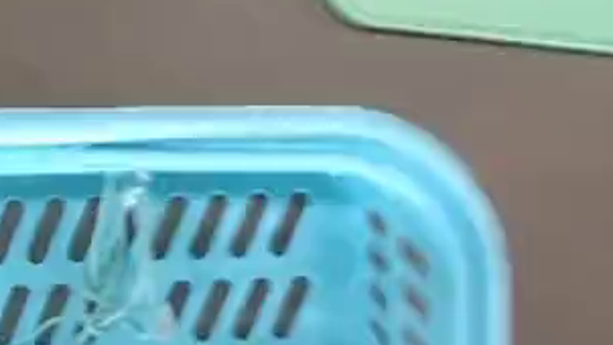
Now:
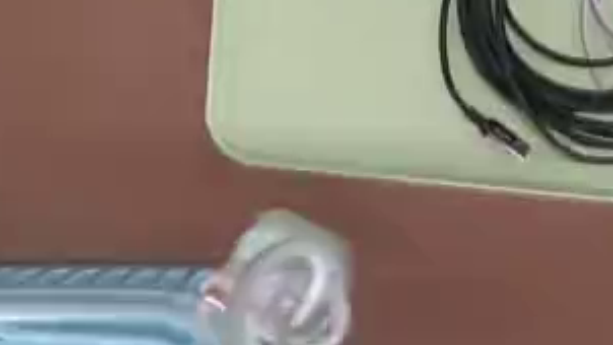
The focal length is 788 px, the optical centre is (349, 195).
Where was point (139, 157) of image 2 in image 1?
[225, 20]
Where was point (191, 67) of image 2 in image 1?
out of view
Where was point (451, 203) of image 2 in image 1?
[605, 77]
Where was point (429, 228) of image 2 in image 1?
[578, 108]
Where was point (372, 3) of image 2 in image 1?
out of view
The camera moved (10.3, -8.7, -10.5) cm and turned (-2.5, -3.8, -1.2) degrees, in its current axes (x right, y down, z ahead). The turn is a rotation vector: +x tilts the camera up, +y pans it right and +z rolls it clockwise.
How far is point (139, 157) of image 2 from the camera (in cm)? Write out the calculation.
Same point in image 1: (225, 20)
Lens distortion: small
Corrected for the turn = (225, 20) rotated by (2.5, 3.8, 1.2) degrees = (281, -17)
Parallax in y = -17 - 157 = -174 px
Pixels from centre = -17 - 195 = -212 px
Depth = (focal length * move down - pixels from centre * move ahead) / parallax = (788 * (-8.7) - (-212) * (-10.5)) / (-174) = (-6855.6 - 2226) / (-174) = -9081.6 / (-174) = 52.2 cm
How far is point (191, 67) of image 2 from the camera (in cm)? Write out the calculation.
Same point in image 1: out of view, so can't triangulate
Depth ~ 50.7 cm
